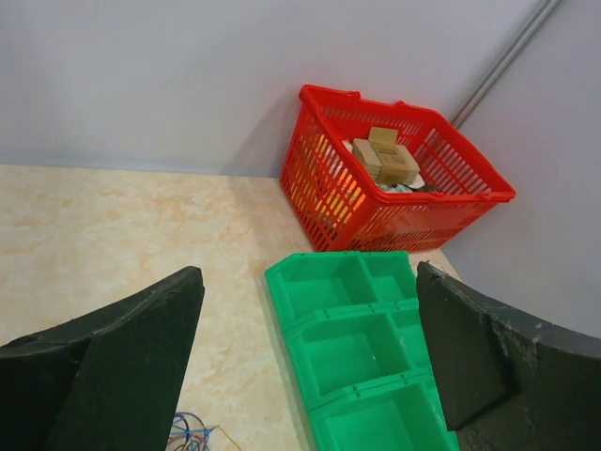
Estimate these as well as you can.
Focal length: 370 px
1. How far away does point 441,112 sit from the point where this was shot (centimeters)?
Roughly 98.7cm
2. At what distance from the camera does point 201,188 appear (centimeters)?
Roughly 76.5cm
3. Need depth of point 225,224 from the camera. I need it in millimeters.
Roughly 725mm
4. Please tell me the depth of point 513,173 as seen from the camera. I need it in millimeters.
Roughly 884mm
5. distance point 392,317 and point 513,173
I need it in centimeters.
Roughly 50.5cm
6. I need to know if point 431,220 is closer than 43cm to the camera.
No
